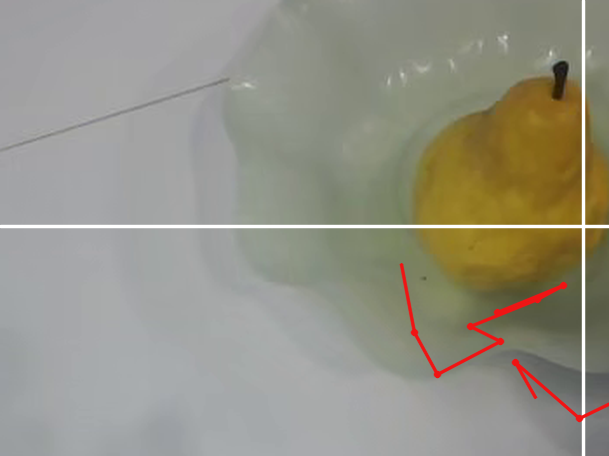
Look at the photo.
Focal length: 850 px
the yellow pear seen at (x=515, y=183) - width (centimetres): 7.1
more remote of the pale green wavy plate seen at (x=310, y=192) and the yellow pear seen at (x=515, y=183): pale green wavy plate
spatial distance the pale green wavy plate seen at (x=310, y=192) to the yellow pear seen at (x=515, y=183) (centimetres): 9.9
